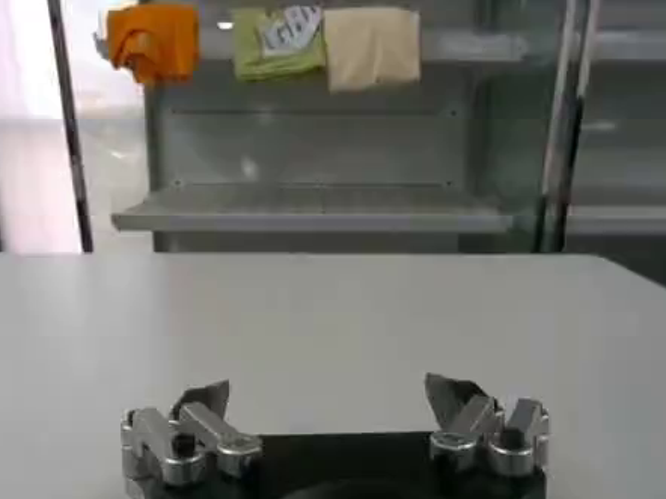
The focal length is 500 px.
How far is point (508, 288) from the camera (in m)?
0.49
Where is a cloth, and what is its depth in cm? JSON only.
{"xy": [371, 33], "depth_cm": 100.9}
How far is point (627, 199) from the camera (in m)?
1.46
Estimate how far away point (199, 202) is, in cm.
124.2
